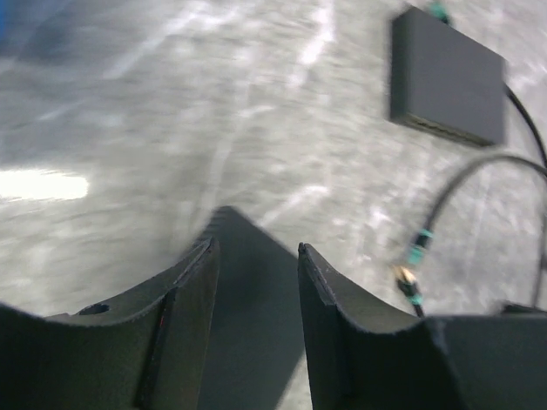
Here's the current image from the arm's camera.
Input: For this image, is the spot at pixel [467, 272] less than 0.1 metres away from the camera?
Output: nope
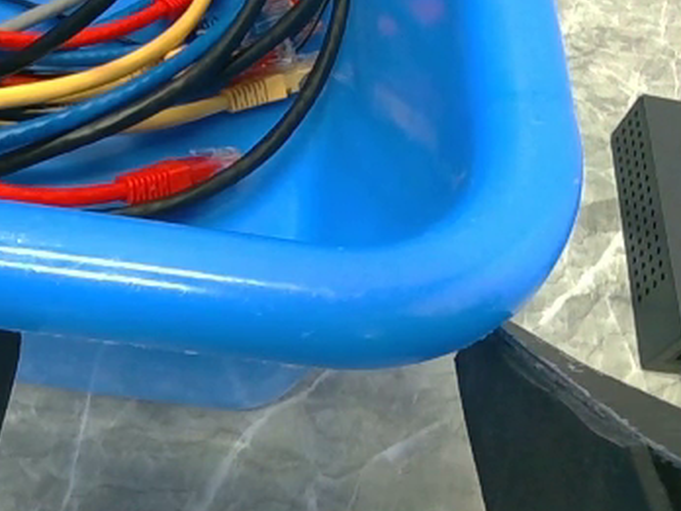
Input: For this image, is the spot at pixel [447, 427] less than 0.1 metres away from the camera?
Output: nope
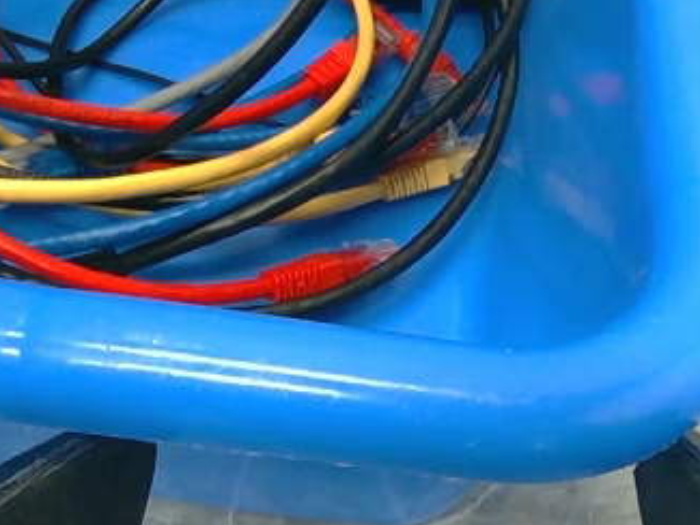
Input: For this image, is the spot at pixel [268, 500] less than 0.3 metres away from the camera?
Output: yep
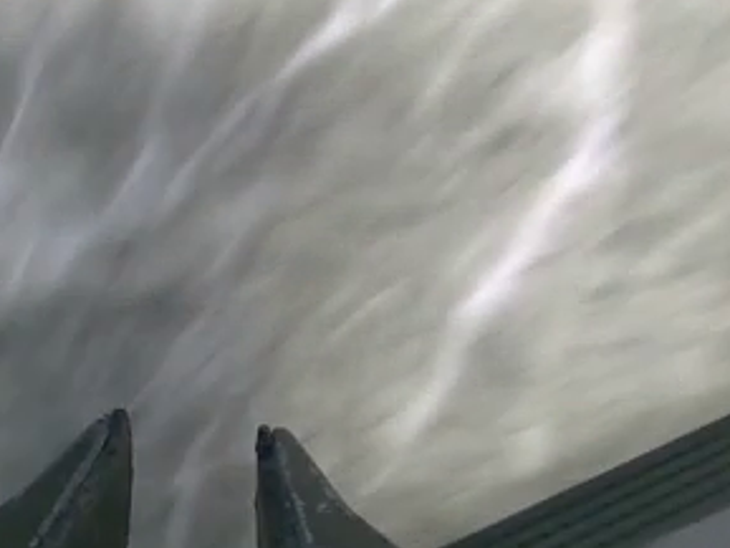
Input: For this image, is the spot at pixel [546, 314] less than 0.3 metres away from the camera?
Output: yep
